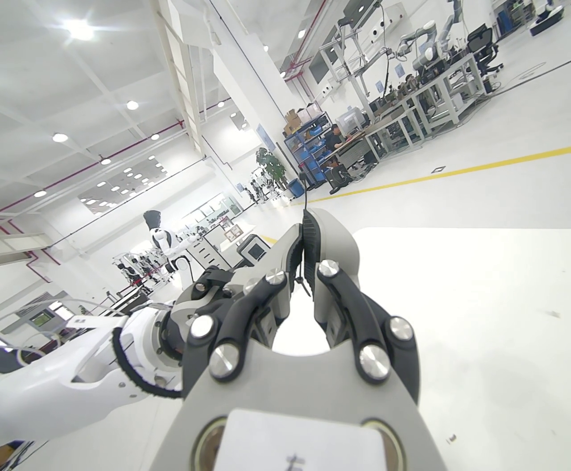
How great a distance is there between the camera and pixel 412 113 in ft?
11.180

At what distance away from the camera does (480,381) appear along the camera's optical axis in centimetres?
25.2

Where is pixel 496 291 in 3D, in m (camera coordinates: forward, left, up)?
(0.323, -0.315, -0.116)

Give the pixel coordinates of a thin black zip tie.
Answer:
(305,192)

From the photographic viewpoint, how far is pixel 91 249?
18.137 feet

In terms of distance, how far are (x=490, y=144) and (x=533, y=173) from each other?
883 millimetres

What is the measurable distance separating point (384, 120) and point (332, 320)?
14.179 ft

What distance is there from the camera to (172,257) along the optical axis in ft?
8.536

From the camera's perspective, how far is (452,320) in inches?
12.90

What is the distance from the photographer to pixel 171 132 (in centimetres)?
654.1

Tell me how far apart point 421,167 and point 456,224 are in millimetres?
1482

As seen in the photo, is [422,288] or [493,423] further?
[422,288]

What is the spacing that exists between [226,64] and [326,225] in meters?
5.244

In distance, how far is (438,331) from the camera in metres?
0.325

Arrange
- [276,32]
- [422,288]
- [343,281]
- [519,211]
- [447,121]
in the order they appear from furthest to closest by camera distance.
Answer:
[276,32]
[447,121]
[519,211]
[422,288]
[343,281]

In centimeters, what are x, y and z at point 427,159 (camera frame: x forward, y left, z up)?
(280.8, -177.0, 86.1)

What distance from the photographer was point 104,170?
588.1 centimetres

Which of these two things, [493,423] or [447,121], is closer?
[493,423]
